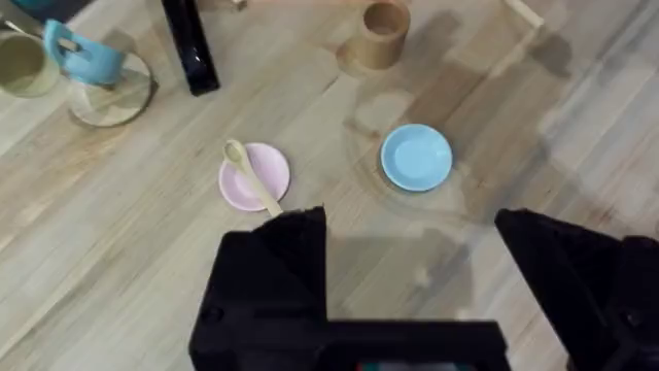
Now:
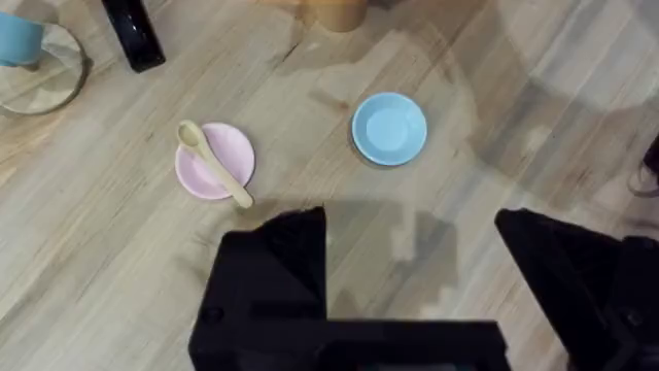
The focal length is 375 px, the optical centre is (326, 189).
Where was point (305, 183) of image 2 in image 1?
[334, 203]
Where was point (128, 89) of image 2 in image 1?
[185, 109]
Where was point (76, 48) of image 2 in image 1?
[146, 74]
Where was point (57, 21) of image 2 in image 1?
[134, 50]
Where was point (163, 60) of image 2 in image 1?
[218, 86]
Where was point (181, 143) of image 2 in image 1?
[226, 159]
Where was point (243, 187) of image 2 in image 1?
[277, 201]
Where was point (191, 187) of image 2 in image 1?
[231, 198]
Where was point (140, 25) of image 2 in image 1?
[202, 56]
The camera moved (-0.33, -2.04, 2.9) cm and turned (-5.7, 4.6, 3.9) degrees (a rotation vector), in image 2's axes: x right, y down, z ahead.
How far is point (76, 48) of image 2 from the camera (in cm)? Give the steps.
Same point in image 1: (146, 74)
Lens distortion: small
Without the rotation = (146, 74) rotated by (5.7, -4.6, -3.9) degrees = (90, 40)
Shift in x = 90 - 76 = 14 px
Pixels from centre = 90 - 326 = -236 px
Depth = (focal length × move right - pixels from centre × move ahead) / shift = (375 × (-0.33) - (-236) × 2.9) / 14 = (-123.75 - (-684.4)) / 14 = 560.65 / 14 = 40.0 cm
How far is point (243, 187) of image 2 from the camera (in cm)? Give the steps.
Same point in image 1: (277, 201)
Lens distortion: small
Without the rotation = (277, 201) rotated by (5.7, -4.6, -3.9) degrees = (246, 168)
Shift in y = 168 - 187 = -19 px
Pixels from centre = 168 - 189 = -21 px
Depth = (focal length × move down - pixels from centre × move ahead) / shift = (375 × (-2.04) - (-21) × 2.9) / (-19) = (-765 - (-60.9)) / (-19) = -704.1 / (-19) = 37.1 cm
